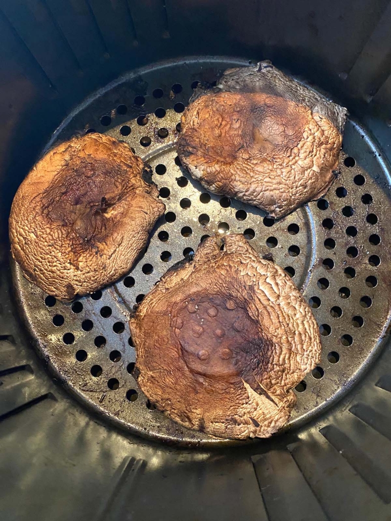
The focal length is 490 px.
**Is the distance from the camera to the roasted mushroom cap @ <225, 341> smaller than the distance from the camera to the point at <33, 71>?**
Yes.

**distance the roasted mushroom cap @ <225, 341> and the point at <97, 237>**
85 mm.

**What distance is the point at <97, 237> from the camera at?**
253 mm.

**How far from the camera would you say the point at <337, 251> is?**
277 mm.

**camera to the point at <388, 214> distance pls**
278 mm.

